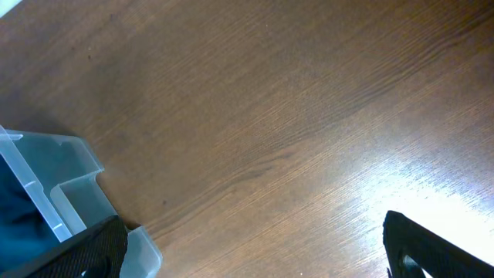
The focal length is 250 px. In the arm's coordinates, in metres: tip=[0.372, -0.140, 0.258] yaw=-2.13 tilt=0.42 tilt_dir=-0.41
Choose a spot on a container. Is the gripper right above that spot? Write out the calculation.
Container: pixel (53, 192)
Going straight down, the gripper lands at: (258, 159)
Error right in the image ~ -0.216 m
Error up in the image ~ -0.027 m
Image right, in the arm's axes = (cos(yaw), sin(yaw)) = (cos(-2.13), sin(-2.13)) = (-0.531, -0.848)
Image up, in the arm's axes = (-sin(yaw), cos(yaw)) = (0.848, -0.531)
Move = error right * image right + error up * image up = -0.216 * (-0.531, -0.848) + (-0.027) * (0.848, -0.531) = (0.092, 0.198) m
New position = tip + move = (0.372, -0.140) + (0.092, 0.198) = (0.464, 0.058) m
Distance to move = sqrt(0.092**2 + 0.198**2) = 0.218 m
Lined up (within 0.02 m)? 0.218 >= 0.02, so no
